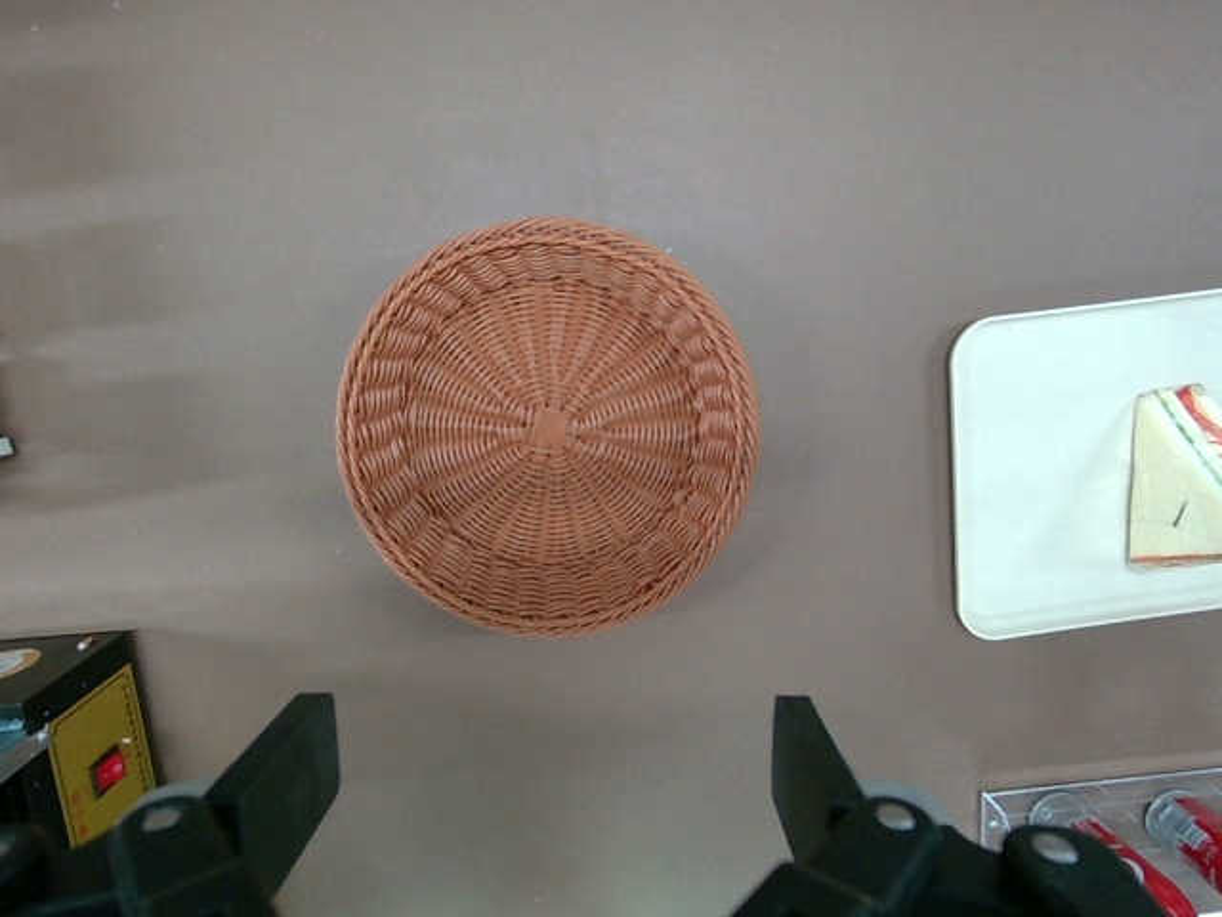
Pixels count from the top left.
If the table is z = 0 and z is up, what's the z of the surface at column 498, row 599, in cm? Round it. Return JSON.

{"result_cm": 4}

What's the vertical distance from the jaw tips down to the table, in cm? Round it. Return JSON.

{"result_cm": 42}

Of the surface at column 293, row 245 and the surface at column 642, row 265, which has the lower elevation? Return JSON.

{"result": "surface at column 293, row 245"}

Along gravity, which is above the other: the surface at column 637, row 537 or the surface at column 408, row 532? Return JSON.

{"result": "surface at column 408, row 532"}

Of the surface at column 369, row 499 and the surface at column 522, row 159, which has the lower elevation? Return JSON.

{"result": "surface at column 522, row 159"}

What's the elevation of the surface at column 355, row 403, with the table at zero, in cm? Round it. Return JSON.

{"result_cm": 6}

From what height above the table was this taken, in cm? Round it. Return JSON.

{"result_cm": 57}

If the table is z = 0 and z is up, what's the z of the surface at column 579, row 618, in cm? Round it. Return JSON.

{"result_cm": 5}

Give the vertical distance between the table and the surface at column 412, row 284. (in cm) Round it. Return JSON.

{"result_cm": 6}

